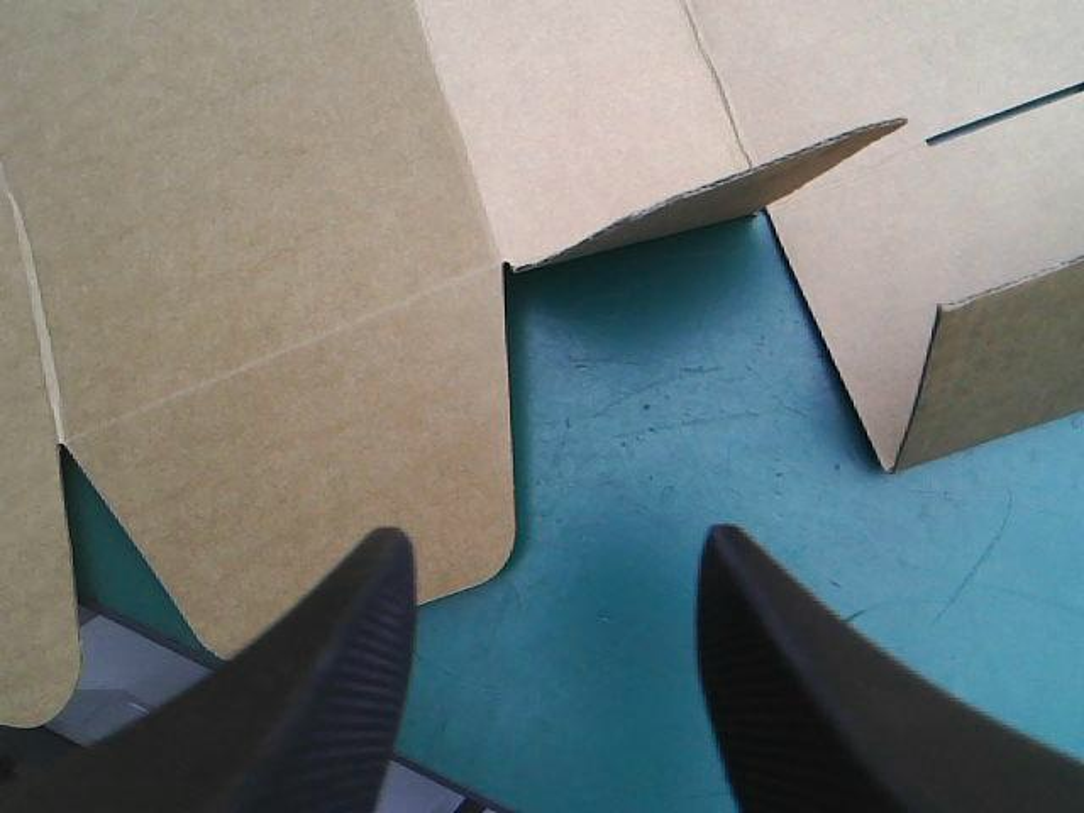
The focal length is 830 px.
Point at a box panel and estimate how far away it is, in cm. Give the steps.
Position in the image: (254, 221)
Endpoints: (49, 342), (491, 240)
Size in the image = √((491 - 49)² + (342 - 240)²) = 454 px
Actual size ≈ 17.1 cm
Depth = focal length × actual size / size in the image = 830 × 17.1 / 454 = 31.3 cm
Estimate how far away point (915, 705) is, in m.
0.07
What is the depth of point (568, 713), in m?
0.28
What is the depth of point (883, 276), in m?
0.30
